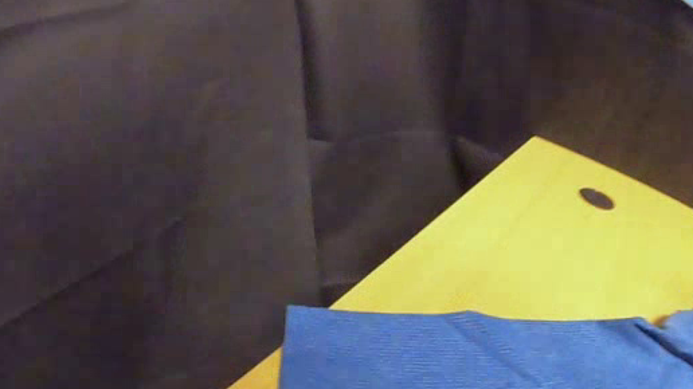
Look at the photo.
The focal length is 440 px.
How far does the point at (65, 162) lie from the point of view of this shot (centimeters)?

40.8 centimeters.

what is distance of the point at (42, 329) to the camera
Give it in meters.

0.432 meters.

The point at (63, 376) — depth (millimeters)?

462 millimeters.

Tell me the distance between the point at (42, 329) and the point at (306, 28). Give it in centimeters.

57.3 centimeters.

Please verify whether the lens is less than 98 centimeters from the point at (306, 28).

Yes.

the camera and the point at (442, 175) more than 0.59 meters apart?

Yes.

